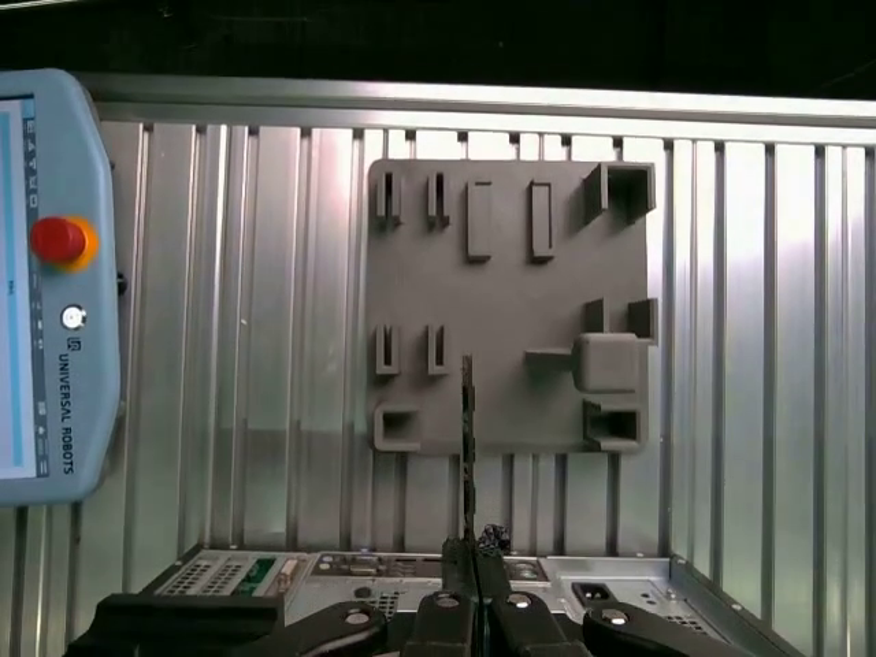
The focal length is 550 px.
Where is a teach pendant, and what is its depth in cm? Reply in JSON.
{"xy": [48, 342], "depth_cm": 35.7}
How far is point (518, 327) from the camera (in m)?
0.399
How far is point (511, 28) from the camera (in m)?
1.204
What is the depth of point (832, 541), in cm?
40.5
